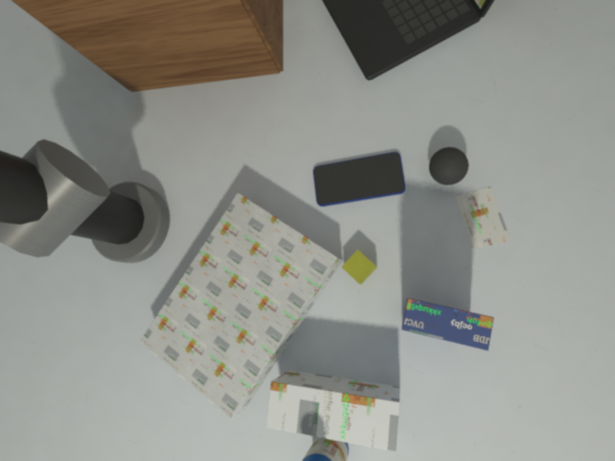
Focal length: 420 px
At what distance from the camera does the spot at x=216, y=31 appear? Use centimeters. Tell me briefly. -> 63.6 centimetres, roughly.
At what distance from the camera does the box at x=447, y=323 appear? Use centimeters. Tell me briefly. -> 46.4 centimetres, roughly.
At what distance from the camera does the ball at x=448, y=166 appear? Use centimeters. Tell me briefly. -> 60.8 centimetres, roughly.
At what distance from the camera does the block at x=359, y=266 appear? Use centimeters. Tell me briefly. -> 63.2 centimetres, roughly.
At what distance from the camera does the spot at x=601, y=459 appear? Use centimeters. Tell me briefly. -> 55.8 centimetres, roughly.
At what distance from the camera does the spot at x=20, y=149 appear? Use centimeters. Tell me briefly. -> 85.4 centimetres, roughly.
